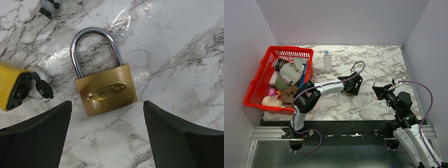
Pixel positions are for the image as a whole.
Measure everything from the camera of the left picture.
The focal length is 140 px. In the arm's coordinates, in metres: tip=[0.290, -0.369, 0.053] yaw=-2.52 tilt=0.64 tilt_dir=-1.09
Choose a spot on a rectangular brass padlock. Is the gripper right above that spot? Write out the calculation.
Rectangular brass padlock: pixel (106, 89)
Spot straight below the gripper: (106, 97)
Offset right in the image ≈ 0.002 m
Offset up in the image ≈ 0.011 m
Image right, in the arm's axes = (cos(yaw), sin(yaw)) = (cos(-2.52), sin(-2.52)) = (-0.813, -0.582)
Image up, in the arm's axes = (-sin(yaw), cos(yaw)) = (0.582, -0.813)
Move = offset right × image right + offset up × image up = 0.002 × (-0.813, -0.582) + 0.011 × (0.582, -0.813) = (0.005, -0.010) m
Target = tip + move = (0.290, -0.369) + (0.005, -0.010) = (0.295, -0.379) m
Length of the move = √(0.005² + (-0.010)²) = 0.011 m
Lined up (within 0.02 m)? 0.011 < 0.02, so yes
